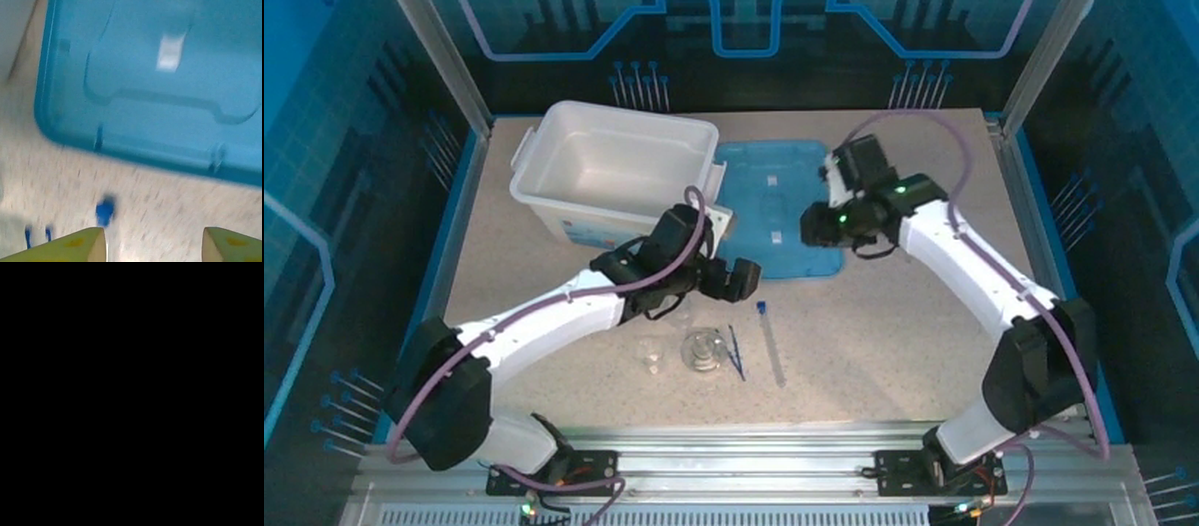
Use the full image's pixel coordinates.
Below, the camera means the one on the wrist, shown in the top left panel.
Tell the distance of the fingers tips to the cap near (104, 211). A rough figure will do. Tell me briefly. The gap is 0.18 metres.
